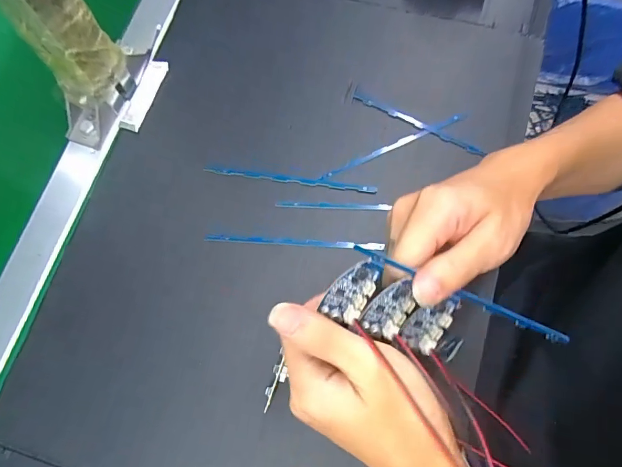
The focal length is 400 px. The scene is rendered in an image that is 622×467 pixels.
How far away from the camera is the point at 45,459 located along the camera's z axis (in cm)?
29.8

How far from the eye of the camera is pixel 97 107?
381mm

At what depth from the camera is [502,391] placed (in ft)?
1.17

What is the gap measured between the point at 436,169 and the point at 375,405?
24.0cm

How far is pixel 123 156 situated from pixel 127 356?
18.8 cm

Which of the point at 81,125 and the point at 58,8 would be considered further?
the point at 81,125

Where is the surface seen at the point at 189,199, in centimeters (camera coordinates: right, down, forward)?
(-12.1, -3.1, 40.6)

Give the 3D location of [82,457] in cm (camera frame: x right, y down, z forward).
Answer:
(-18.1, 17.9, 30.2)

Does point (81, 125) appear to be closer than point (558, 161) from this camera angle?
No

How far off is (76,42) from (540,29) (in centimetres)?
41.9

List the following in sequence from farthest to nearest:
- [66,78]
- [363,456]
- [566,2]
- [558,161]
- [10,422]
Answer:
[566,2]
[66,78]
[10,422]
[558,161]
[363,456]

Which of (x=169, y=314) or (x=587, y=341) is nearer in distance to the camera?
(x=587, y=341)

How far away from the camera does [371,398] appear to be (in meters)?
0.19

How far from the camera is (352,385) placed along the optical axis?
0.641 feet

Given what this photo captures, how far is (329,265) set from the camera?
0.38 metres

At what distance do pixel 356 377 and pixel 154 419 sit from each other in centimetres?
22.9

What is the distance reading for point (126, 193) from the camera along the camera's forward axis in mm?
391

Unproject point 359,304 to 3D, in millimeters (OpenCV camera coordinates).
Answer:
(26, 40, 217)

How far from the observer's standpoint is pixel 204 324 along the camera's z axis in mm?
393

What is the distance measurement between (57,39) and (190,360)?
0.28 m

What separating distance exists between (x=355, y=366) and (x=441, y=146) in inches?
9.83

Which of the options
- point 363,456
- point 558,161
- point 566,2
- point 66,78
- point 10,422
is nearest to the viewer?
point 363,456

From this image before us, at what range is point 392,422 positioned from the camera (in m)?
0.19
